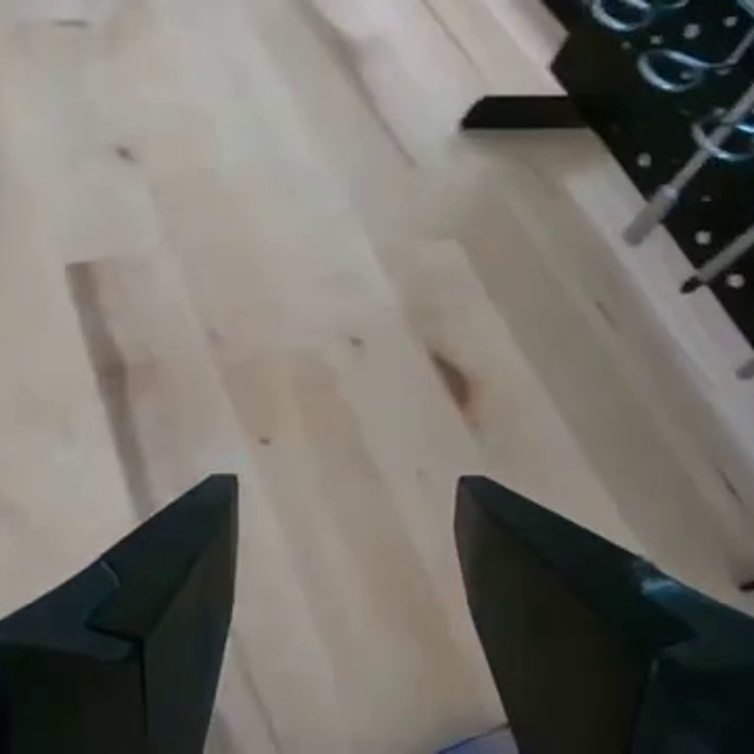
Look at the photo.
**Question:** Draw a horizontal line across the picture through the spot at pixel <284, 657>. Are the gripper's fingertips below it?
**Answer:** no

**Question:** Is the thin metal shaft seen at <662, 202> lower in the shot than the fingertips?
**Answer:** no

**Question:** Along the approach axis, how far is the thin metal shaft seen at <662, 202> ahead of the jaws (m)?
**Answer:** approx. 0.207 metres

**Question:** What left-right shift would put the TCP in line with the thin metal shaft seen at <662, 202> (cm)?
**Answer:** 15.4 centimetres to the right

